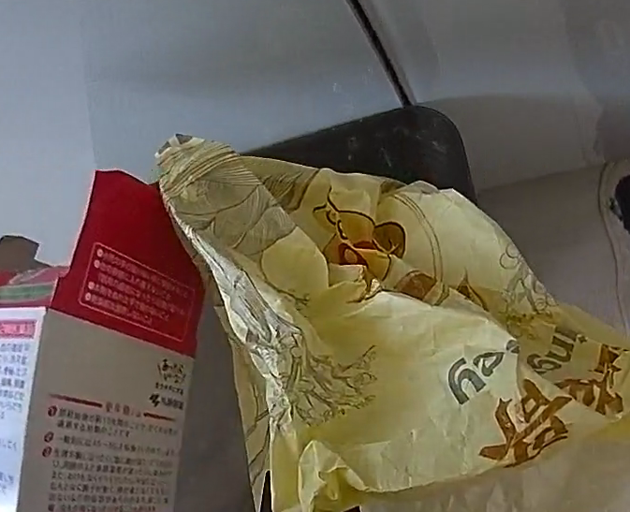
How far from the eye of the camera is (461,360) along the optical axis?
100 mm

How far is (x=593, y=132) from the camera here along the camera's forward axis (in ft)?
1.34

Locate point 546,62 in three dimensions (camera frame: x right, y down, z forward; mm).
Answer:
(109, -96, 250)

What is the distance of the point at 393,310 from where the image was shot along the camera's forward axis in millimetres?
113

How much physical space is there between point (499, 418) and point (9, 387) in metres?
0.10

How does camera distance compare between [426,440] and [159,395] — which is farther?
[159,395]

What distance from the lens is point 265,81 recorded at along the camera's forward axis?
0.720 ft

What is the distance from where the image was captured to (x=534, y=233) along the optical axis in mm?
600

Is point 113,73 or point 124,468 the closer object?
point 124,468

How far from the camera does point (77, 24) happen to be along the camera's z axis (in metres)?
0.14

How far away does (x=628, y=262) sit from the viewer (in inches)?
22.30

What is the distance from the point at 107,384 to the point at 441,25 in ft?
0.55

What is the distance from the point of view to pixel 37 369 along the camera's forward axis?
0.12 m

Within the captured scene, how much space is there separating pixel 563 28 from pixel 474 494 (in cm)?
20.2

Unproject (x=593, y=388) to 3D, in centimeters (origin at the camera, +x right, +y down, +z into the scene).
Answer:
(5.2, 2.3, 9.5)

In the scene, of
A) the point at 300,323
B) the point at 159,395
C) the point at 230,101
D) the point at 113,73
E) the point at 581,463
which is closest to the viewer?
the point at 581,463

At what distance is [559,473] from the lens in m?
0.10

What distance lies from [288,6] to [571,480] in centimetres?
15.0

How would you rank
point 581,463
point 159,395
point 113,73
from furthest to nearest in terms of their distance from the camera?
point 113,73, point 159,395, point 581,463

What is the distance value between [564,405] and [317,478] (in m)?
0.04

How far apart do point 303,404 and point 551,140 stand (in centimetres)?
37.7

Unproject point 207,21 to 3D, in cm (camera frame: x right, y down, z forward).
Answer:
(-3.2, -7.3, 16.4)

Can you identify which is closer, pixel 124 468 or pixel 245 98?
pixel 124 468
